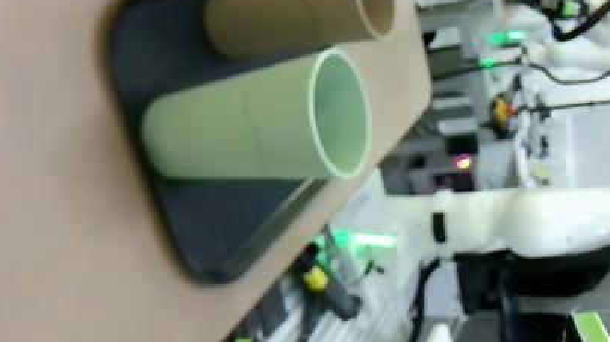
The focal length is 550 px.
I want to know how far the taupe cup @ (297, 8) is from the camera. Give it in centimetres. 43.1
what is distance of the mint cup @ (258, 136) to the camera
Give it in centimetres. 34.6
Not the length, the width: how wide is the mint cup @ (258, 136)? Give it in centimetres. 7.2
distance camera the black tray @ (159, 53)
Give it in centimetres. 42.6
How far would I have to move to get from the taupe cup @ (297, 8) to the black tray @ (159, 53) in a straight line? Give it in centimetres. 11.9
